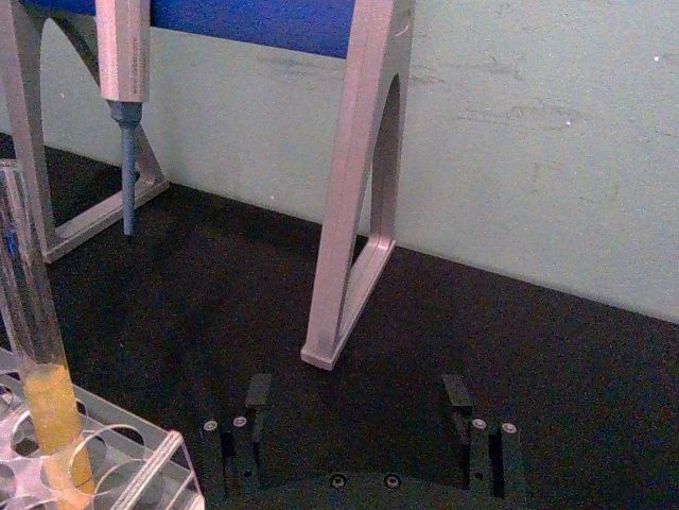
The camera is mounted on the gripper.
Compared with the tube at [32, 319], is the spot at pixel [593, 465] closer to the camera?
no
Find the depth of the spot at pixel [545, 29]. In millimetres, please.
Depth: 293 millimetres.
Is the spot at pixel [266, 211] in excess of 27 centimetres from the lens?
yes
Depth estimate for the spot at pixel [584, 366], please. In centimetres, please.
It's about 32.7 centimetres away.
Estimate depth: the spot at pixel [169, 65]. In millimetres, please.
423 millimetres or so.
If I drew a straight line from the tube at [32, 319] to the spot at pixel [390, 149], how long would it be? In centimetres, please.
My estimate is 25.1 centimetres.
